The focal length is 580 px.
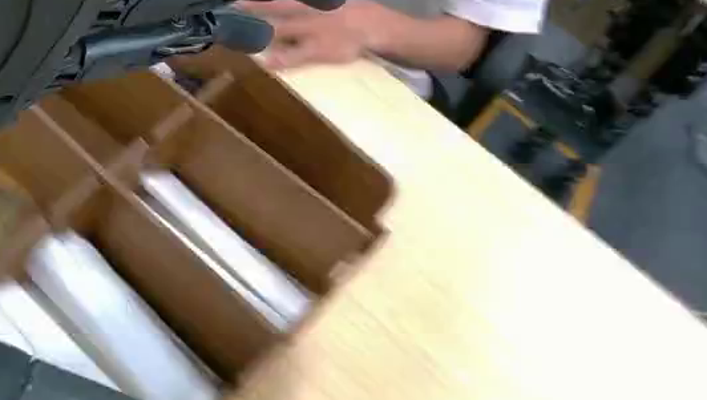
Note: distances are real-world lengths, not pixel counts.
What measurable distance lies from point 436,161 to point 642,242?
1984 mm

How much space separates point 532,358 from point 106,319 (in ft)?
1.083

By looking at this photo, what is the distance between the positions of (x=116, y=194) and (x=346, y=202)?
10.0 cm

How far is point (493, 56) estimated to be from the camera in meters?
0.916

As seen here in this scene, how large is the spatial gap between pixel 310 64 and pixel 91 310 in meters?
0.359

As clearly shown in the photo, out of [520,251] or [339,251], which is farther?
[520,251]

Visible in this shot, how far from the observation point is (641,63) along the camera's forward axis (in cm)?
211.1

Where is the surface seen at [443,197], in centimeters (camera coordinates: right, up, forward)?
(7.9, 0.2, 51.8)

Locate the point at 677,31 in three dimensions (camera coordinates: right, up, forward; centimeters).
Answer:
(105.8, 55.2, 192.2)

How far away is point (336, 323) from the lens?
1.217ft

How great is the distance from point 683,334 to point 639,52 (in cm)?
172.6

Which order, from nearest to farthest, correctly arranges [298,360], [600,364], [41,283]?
[41,283] < [298,360] < [600,364]

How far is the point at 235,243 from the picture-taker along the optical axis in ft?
0.862

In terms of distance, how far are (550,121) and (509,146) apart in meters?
0.203

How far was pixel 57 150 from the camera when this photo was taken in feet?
0.784

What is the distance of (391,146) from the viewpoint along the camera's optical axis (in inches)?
20.69

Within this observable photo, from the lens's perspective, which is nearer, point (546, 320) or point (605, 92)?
point (546, 320)

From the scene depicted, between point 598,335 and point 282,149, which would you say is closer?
point 282,149

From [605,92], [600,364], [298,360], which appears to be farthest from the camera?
[605,92]

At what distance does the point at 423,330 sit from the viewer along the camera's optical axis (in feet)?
1.334

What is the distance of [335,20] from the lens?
54.0 cm

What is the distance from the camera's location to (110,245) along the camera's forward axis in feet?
0.827

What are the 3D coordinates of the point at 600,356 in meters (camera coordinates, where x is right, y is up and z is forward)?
(0.207, -0.132, 0.487)
